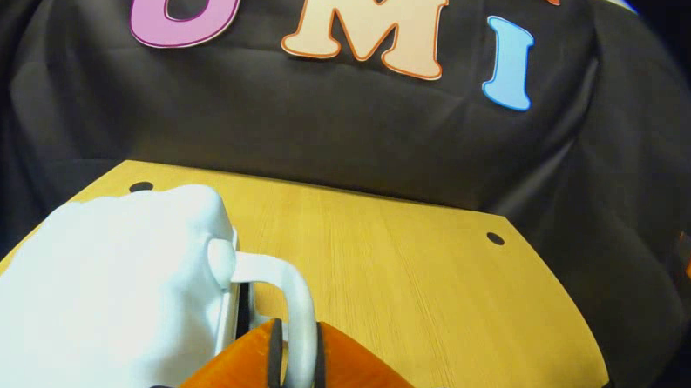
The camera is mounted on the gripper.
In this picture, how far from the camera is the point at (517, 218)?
It's about 83.5cm away.

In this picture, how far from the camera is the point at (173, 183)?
It's about 54.6cm away.

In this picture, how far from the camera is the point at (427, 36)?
It's about 50.6cm away.

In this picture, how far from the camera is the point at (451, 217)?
It's about 72.7cm away.

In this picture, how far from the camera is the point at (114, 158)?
It's about 56.6cm away.

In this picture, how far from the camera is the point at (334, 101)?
It's about 58.4cm away.

